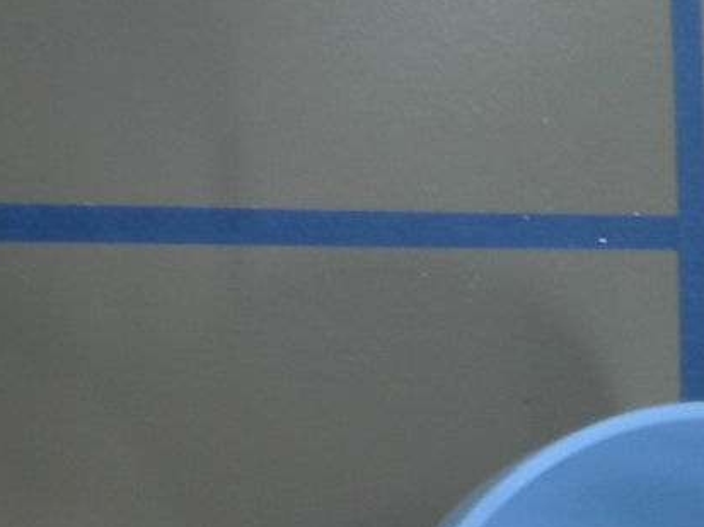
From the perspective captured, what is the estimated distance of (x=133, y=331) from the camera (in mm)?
201

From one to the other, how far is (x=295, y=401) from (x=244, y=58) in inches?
3.63

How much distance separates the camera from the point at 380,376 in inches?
8.40

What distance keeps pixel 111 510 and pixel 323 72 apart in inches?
5.06

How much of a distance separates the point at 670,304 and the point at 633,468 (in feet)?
0.216

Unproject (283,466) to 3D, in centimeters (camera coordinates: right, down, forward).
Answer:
(-1.8, 5.4, 20.5)

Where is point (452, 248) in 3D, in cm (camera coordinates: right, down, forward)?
(2.8, -0.4, 22.1)

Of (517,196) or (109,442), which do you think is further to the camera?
(517,196)

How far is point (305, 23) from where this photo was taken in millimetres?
218

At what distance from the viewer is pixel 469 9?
0.751 ft

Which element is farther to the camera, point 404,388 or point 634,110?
point 634,110

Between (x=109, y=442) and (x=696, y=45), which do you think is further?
(x=696, y=45)

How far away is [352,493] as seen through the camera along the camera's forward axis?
20.8 cm

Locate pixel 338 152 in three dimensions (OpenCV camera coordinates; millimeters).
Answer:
(-4, -30, 217)

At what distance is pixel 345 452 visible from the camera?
0.209 meters

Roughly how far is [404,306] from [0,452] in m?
0.112

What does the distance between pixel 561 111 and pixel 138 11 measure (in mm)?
119

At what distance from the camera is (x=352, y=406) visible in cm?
21.1

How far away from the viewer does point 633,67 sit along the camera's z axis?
23.8 centimetres

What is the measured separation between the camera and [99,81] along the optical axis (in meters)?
0.205

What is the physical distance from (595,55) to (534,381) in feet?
0.310
